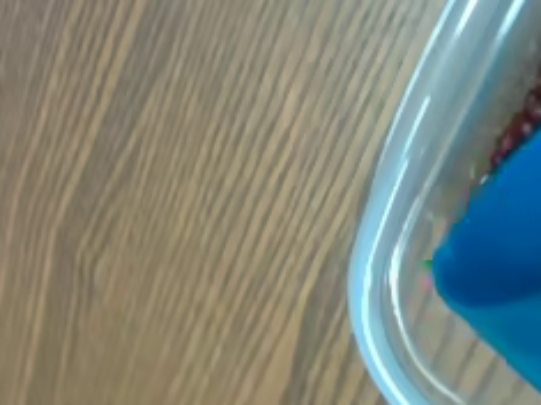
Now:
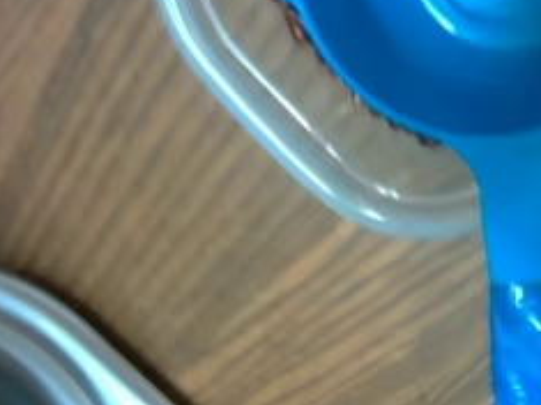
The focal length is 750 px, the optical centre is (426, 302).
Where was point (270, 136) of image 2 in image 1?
out of view
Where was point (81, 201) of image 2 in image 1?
out of view
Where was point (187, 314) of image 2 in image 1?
out of view
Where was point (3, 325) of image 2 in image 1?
out of view
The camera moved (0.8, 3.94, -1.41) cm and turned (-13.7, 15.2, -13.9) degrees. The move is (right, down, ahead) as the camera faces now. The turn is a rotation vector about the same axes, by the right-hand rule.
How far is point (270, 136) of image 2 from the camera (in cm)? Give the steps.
Match in image 1: out of view, so can't triangulate
Estimated depth ≈ 18.6 cm
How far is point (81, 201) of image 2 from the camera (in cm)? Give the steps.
Match in image 1: out of view, so can't triangulate
Estimated depth ≈ 29.2 cm
